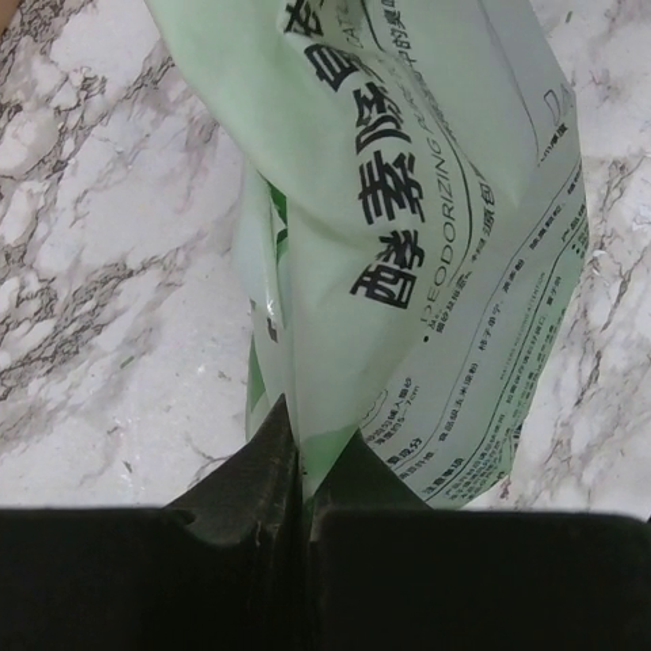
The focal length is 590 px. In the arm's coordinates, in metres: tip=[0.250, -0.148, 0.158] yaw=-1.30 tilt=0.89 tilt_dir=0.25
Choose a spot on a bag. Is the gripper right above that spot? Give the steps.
Bag: at (391, 102)
Spot straight below the gripper: (319, 376)
Offset right in the picture: about 0.013 m
Offset up in the picture: about 0.052 m
Picture right, in the arm's axes = (cos(yaw), sin(yaw)) = (cos(-1.30), sin(-1.30)) = (0.267, -0.964)
Picture up, in the arm's axes = (-sin(yaw), cos(yaw)) = (0.964, 0.267)
Move = offset right * picture right + offset up * picture up = 0.013 * (0.267, -0.964) + 0.052 * (0.964, 0.267) = (0.054, 0.001) m
Goal = tip + move = (0.250, -0.148) + (0.054, 0.001) = (0.304, -0.147) m
Length of the move = sqrt(0.054^2 + 0.001^2) = 0.054 m
Lined up (within 0.02 m)? 0.054 >= 0.02, so no
